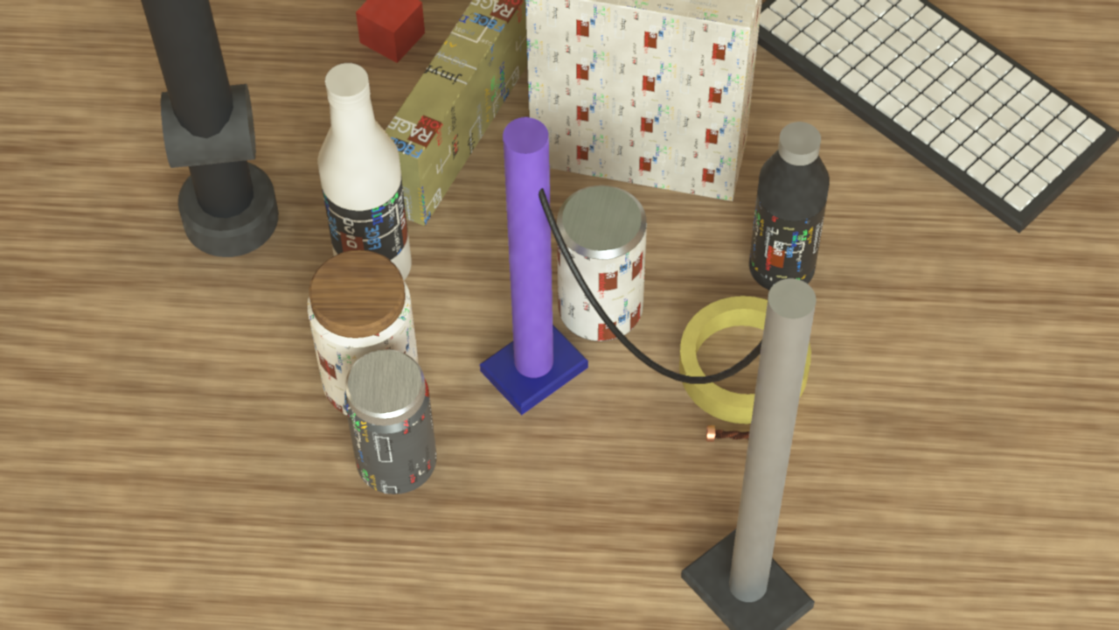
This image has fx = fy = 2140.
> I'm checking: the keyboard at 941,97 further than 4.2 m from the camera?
no
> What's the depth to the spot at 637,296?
1.62 m
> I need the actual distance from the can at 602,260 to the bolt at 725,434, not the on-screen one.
0.16 m
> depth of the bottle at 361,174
1.55 m
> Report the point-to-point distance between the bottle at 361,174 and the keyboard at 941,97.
0.51 m
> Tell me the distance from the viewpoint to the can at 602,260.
1.56 m
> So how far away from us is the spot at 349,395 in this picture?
1.50 m
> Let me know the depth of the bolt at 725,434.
1.60 m
